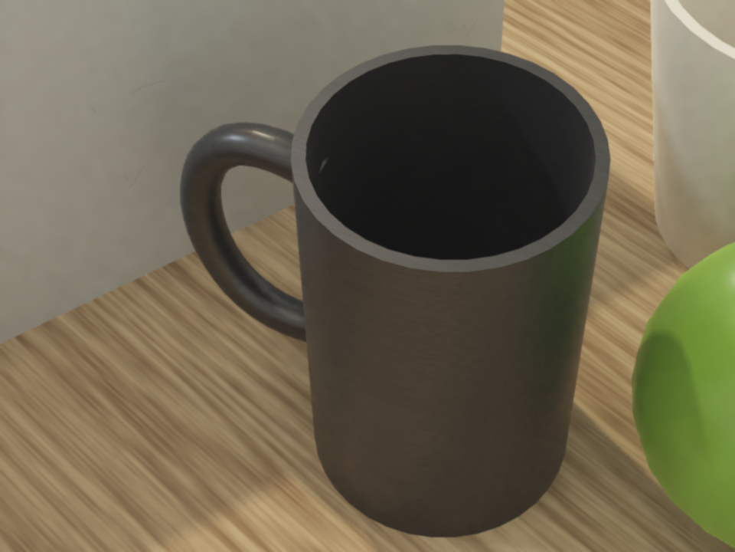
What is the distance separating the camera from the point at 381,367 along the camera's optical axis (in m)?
0.300

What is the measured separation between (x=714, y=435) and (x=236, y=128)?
0.124 metres

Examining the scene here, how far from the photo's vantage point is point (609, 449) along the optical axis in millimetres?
363

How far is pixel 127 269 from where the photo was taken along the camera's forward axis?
15.68 inches

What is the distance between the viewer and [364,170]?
1.082ft

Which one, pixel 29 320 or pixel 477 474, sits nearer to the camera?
pixel 477 474

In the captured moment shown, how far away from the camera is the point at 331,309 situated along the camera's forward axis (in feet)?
0.978

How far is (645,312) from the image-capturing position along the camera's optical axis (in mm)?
392

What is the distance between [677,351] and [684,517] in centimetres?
5.8

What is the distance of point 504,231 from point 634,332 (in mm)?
61

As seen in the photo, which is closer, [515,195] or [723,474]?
[723,474]

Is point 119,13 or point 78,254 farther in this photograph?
point 78,254

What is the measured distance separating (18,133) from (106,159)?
0.028 m

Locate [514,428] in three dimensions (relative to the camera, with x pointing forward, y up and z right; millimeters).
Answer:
(318, -34, 33)

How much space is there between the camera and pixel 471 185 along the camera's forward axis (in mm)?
342

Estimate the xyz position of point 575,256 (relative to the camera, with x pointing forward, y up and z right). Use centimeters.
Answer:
(28.4, 0.4, 4.2)

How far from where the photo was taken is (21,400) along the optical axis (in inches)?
14.83

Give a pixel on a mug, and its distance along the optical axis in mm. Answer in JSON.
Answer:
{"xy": [417, 336], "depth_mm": 288}
